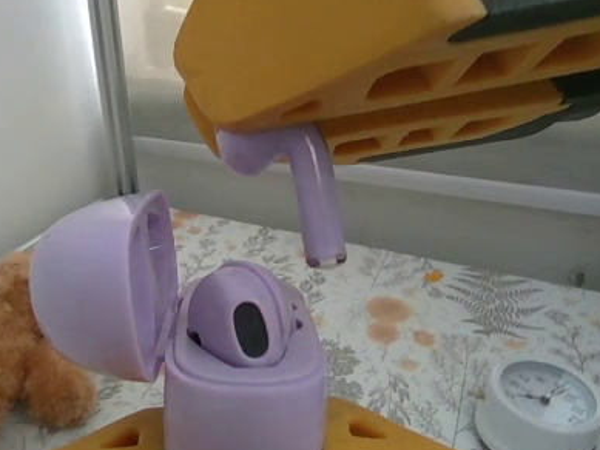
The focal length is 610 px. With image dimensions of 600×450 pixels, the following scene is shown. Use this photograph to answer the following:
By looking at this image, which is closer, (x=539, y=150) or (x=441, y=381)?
(x=441, y=381)

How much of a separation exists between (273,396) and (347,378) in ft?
1.637

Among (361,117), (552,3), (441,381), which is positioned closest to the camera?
(552,3)

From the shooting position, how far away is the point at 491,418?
18.55 inches

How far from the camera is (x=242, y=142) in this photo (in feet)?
0.294

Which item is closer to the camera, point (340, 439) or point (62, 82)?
point (340, 439)

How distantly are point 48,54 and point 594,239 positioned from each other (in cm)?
74.3

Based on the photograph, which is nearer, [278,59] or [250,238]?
[278,59]

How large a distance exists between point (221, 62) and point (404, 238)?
0.797 meters

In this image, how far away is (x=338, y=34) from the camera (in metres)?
0.073

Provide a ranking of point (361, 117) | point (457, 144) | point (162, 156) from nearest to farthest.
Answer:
point (361, 117) → point (457, 144) → point (162, 156)

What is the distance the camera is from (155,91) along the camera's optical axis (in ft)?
3.047

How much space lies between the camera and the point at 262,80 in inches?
3.17

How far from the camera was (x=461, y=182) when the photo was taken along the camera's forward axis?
0.804 metres

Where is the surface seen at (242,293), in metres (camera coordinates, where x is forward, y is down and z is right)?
(0.072, 0.008, -0.007)

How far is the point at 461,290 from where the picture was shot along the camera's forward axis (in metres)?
0.680

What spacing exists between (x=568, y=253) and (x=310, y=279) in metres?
0.336

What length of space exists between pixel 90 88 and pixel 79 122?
0.179ft

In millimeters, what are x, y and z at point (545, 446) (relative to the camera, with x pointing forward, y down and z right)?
(445, 154, 170)

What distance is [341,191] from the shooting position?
87.5 centimetres

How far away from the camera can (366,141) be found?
114 mm

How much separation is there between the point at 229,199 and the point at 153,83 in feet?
0.705

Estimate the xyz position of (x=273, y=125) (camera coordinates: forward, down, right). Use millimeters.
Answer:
(87, -14, -4)
